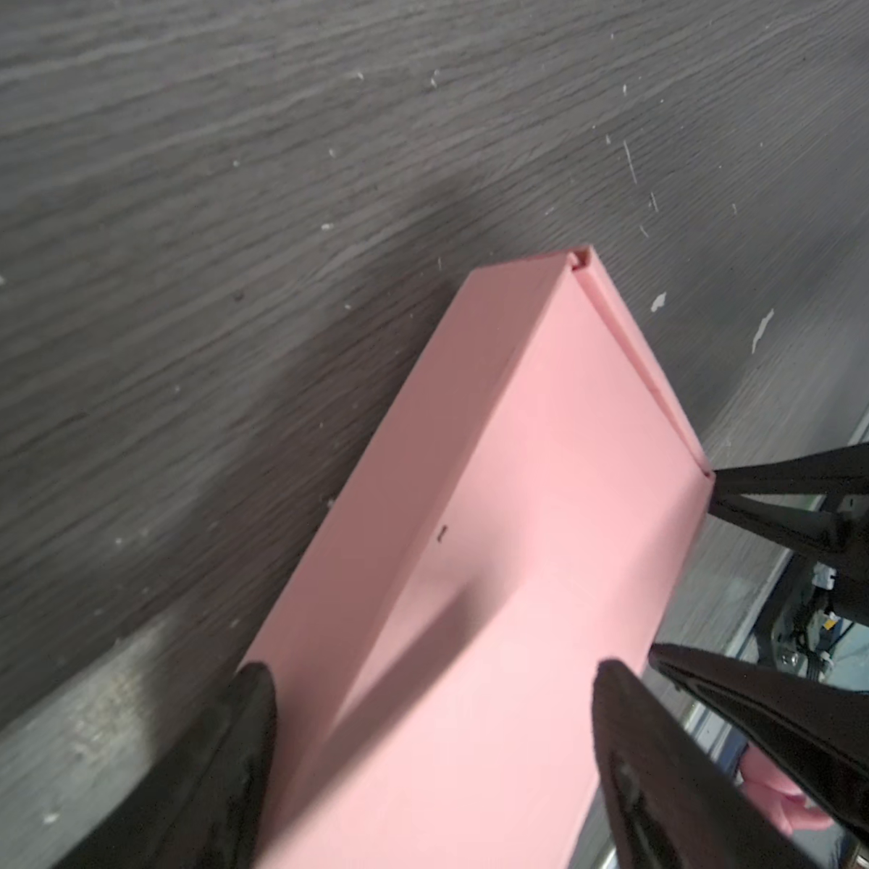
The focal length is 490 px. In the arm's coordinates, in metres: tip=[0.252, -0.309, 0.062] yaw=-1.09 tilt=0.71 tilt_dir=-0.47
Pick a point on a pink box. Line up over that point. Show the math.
Pink box: pixel (491, 565)
Spot straight below the gripper: (410, 681)
Gap right in the image: about 0.023 m
Gap up in the image: about 0.018 m
Image right, in the arm's axes = (cos(yaw), sin(yaw)) = (cos(-1.09), sin(-1.09)) = (0.462, -0.887)
Image up, in the arm's axes = (-sin(yaw), cos(yaw)) = (0.887, 0.462)
Move = gap right * image right + gap up * image up = 0.023 * (0.462, -0.887) + 0.018 * (0.887, 0.462) = (0.027, -0.012) m
Target = tip + move = (0.252, -0.309) + (0.027, -0.012) = (0.279, -0.321) m
Distance to move = sqrt(0.027^2 + (-0.012)^2) = 0.030 m
Lined up to begin with (within 0.02 m)? 0.030 >= 0.02, so no
